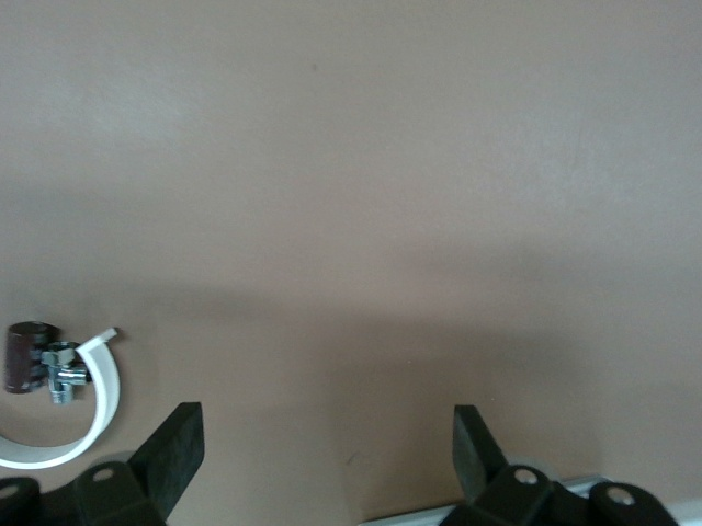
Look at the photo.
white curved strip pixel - (108, 392)
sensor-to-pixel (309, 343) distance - 41.5 cm
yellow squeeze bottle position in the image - can't see any yellow squeeze bottle
